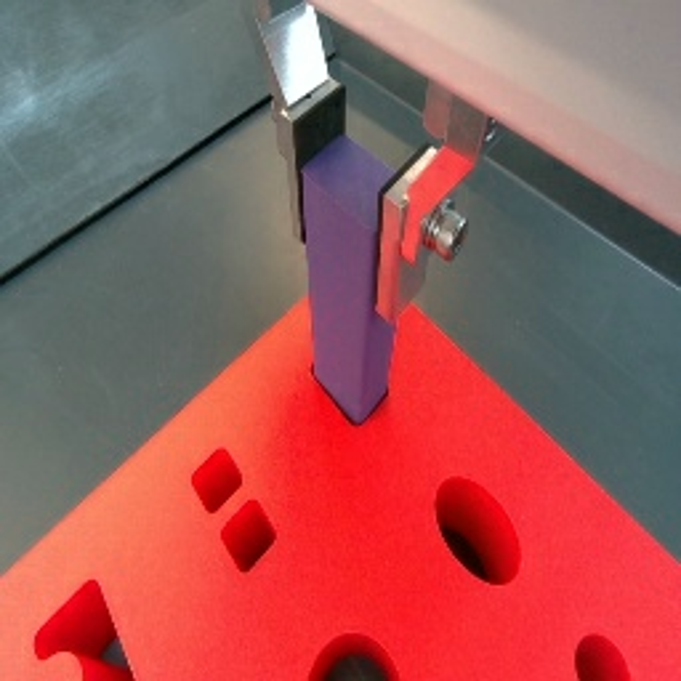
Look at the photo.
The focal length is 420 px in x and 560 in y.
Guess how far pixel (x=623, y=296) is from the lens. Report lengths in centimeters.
about 28 cm

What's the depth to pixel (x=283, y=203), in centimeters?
about 34 cm

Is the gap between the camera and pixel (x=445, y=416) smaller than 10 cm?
no

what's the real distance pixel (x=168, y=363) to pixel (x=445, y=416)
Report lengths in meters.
about 0.18 m

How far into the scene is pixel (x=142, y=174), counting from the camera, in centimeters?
about 35 cm

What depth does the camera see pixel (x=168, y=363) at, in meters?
about 0.27 m

